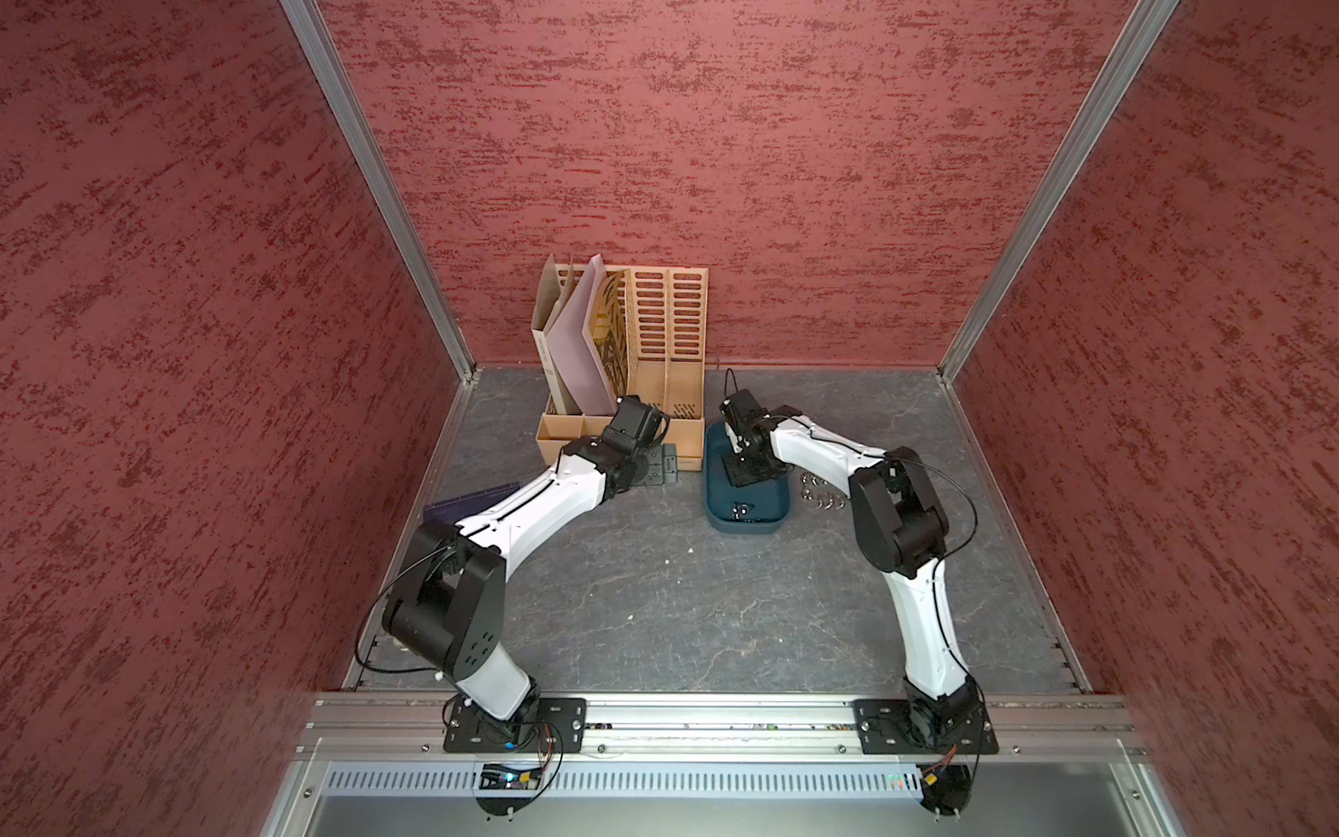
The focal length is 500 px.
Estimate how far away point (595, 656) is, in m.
0.823
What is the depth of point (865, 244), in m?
1.016
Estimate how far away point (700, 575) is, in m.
0.909
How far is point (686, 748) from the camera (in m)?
0.747
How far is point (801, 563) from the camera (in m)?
0.926
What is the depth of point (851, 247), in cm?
101.5
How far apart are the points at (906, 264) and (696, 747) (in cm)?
96.7
